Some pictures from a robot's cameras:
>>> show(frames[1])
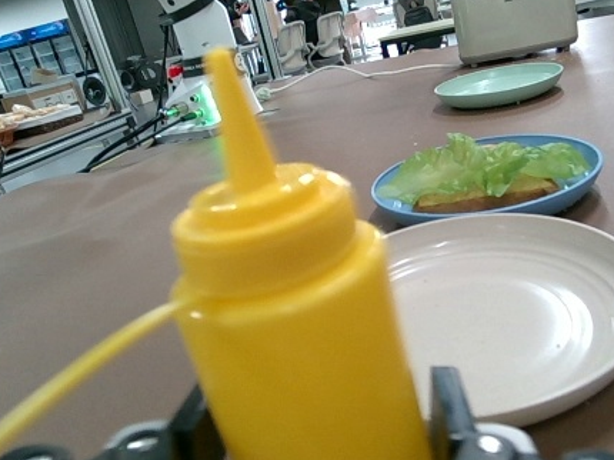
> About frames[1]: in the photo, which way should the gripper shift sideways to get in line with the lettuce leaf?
right
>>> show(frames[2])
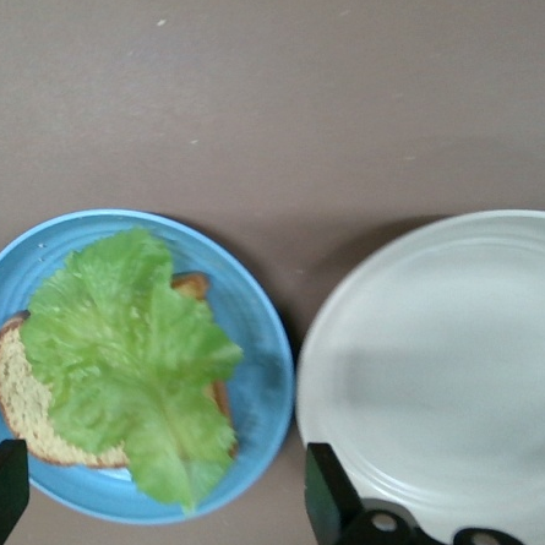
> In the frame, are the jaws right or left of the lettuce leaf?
right
